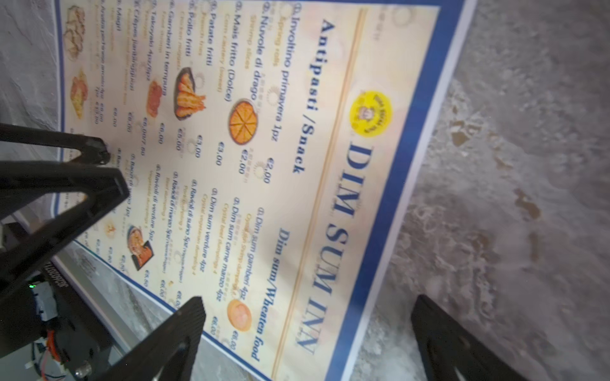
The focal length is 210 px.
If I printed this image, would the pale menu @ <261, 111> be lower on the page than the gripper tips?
no
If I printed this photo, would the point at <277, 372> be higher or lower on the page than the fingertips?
lower
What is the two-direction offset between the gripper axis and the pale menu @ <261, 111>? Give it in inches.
left: 1.0 inches, up: 2.7 inches
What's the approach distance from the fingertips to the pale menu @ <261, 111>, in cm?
6.0 centimetres
